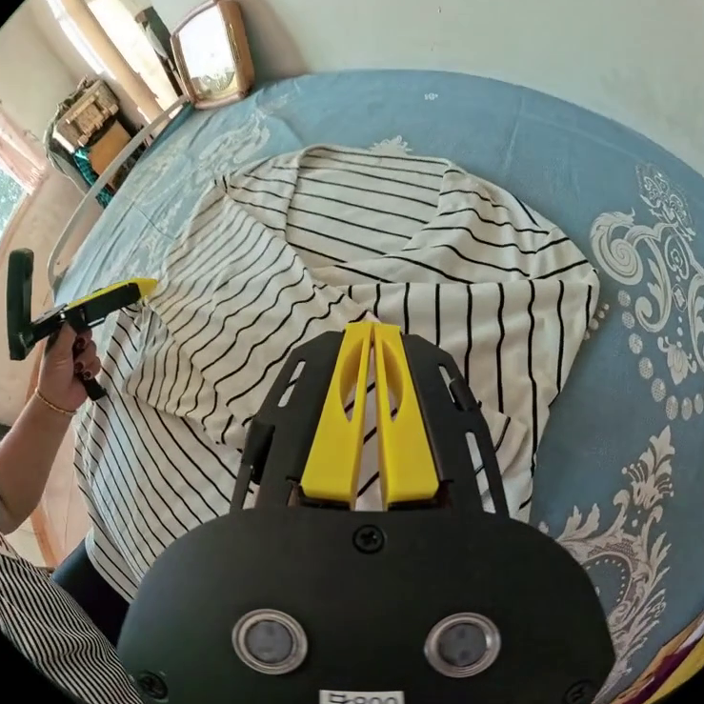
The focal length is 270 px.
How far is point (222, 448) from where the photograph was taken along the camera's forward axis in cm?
25.7

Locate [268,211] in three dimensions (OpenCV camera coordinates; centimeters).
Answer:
(-12.8, -20.6, 35.4)

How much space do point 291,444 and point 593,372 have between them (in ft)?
0.843

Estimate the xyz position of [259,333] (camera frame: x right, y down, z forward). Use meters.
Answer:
(-0.097, -0.018, 0.271)

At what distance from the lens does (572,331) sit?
0.184 metres

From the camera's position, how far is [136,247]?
478 mm

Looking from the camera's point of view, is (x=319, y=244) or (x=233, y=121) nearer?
(x=319, y=244)

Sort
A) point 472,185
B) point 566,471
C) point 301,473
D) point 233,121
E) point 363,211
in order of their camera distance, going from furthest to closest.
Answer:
point 233,121 > point 363,211 > point 472,185 > point 566,471 > point 301,473

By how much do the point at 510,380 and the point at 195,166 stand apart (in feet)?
2.600

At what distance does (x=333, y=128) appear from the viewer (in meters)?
0.377

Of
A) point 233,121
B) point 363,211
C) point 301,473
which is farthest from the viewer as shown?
point 233,121

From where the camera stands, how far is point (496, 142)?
271 mm

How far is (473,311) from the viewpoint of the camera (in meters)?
0.215

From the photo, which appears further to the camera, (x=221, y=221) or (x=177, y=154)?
(x=177, y=154)

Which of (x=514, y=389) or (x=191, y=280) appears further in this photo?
(x=191, y=280)

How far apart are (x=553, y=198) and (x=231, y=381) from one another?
0.426m

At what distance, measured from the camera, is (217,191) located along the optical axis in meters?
0.402

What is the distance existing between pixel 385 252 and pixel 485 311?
4.99 inches

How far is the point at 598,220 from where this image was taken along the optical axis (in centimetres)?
20.5

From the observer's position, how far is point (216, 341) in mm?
286

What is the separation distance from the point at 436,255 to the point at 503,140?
0.252m

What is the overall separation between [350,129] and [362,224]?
240 mm

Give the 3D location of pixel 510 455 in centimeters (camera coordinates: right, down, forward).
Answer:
(11.7, 8.0, 17.0)
